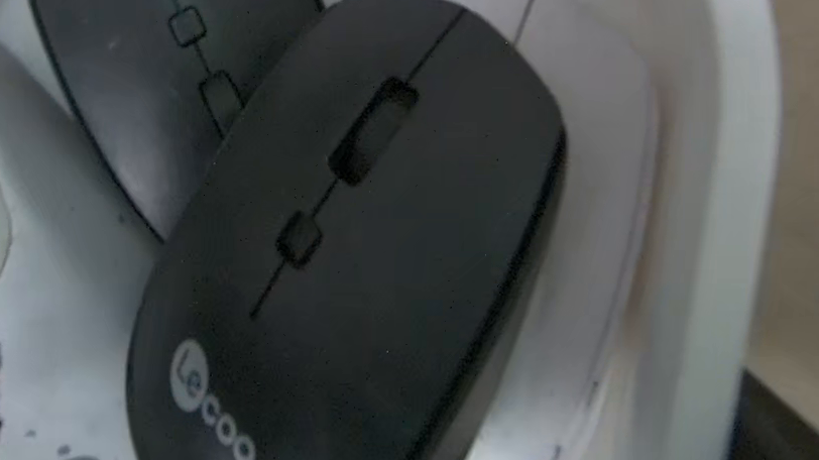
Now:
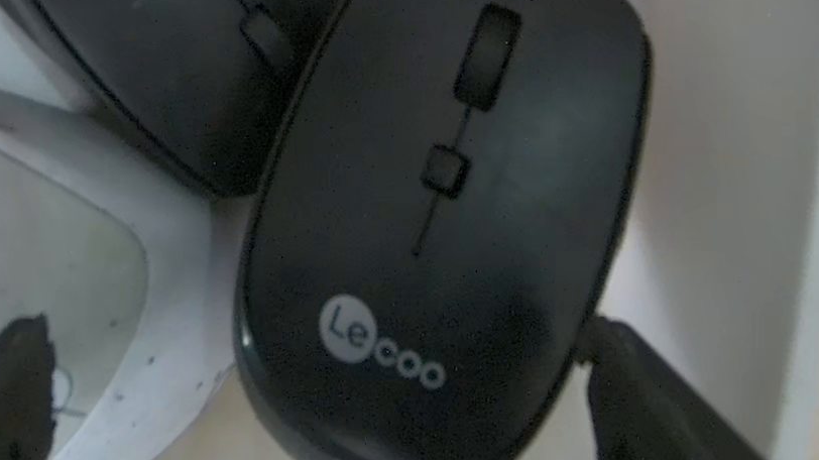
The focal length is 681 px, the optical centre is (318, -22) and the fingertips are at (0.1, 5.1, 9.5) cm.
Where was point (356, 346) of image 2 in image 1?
[190, 395]
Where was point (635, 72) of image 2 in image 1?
[540, 164]
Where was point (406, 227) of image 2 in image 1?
[251, 288]
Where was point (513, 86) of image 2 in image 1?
[389, 163]
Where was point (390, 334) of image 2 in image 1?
[217, 392]
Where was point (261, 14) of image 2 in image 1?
[222, 80]
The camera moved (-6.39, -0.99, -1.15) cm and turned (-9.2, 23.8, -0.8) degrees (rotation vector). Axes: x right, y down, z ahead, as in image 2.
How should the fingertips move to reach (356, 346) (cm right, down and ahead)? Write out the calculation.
In image 1: (190, 395)
Lens distortion: small
Without the rotation = (190, 395) rotated by (9.2, -23.8, 0.8) degrees = (-127, 311)
Parallax in x = -127 - 356 = -483 px
Pixels from centre = -127 - 318 = -445 px
Depth = (focal length * move right - pixels from centre * move ahead) / parallax = (681 * (-6.39) - (-445) * (-1.15)) / (-483) = (-4351.59 - 511.75) / (-483) = -4863.34 / (-483) = 10.1 cm
Right of the camera: about 0.6 cm
Down from the camera: about 5.1 cm
Offset = (right, down, depth) - fingertips = (0.6, 5.1, 10.1) - (0.1, 5.1, 9.5) = (0.5, 0.0, 0.6) cm
Between the fingers? maybe
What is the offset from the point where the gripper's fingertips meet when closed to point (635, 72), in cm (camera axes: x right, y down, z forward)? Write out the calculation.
In image 1: (540, 164)
Lens distortion: small
Without the rotation = (540, 164) rotated by (9.2, -23.8, 0.8) degrees = (245, 45)
Parallax in x = 245 - 635 = -390 px
Pixels from centre = 245 - 318 = -73 px
Depth = (focal length * move right - pixels from centre * move ahead) / parallax = (681 * (-6.39) - (-73) * (-1.15)) / (-390) = (-4351.59 - 83.95) / (-390) = -4435.54 / (-390) = 11.4 cm
Right of the camera = (x - centre x) * depth / focal length = (635 - 318) * 11.4 / 681 = 5.3 cm
Down from the camera = (y - centre y) * depth / focal length = (72 - (-22)) * 11.4 / 681 = 1.6 cm
Offset = (right, down, depth) - fingertips = (5.3, 1.6, 11.4) - (0.1, 5.1, 9.5) = (5.2, -3.5, 1.9) cm
Between the fingers? no
